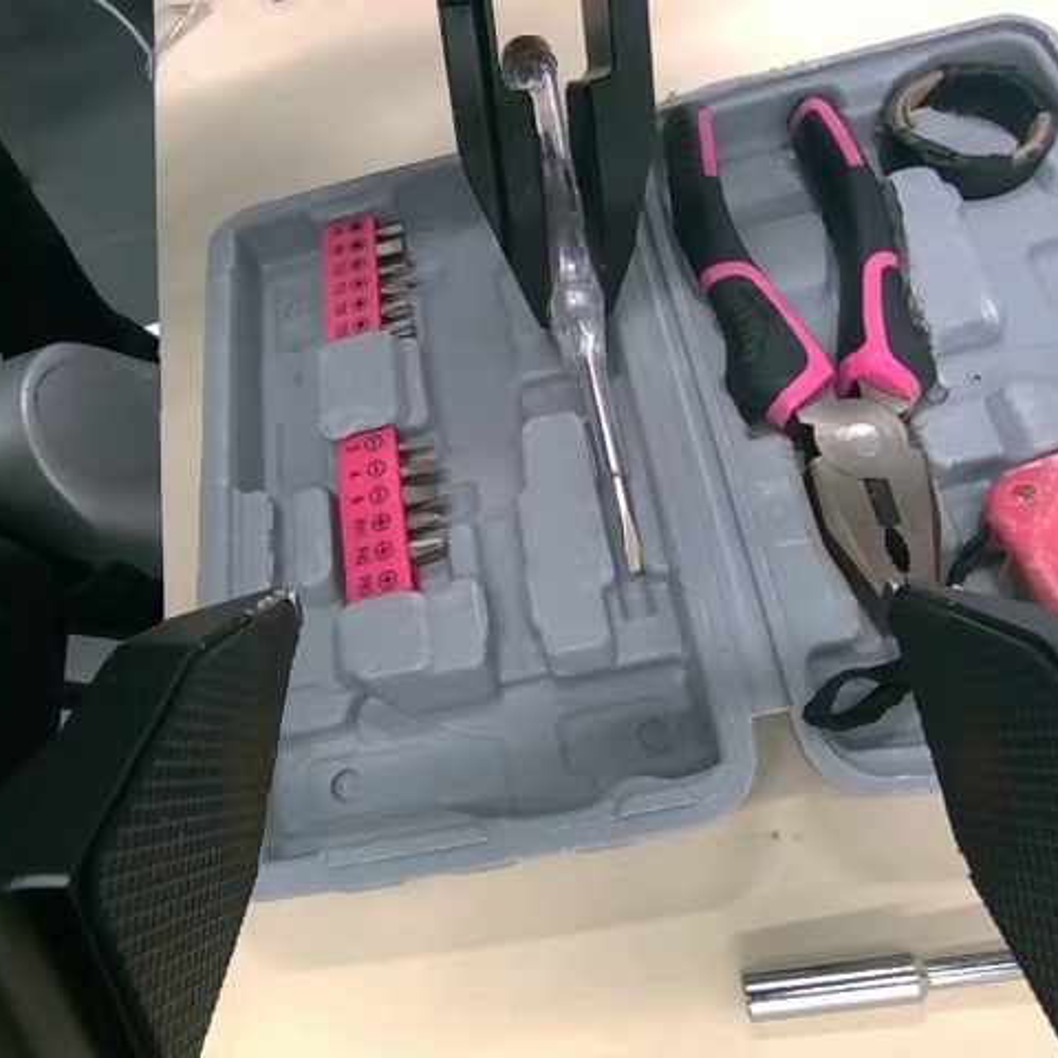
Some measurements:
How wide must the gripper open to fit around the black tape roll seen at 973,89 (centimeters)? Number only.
4.2
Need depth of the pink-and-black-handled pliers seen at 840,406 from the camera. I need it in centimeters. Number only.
19.7
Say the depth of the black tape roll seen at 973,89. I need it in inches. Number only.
9.3
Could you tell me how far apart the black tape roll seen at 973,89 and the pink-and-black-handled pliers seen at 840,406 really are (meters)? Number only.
0.115
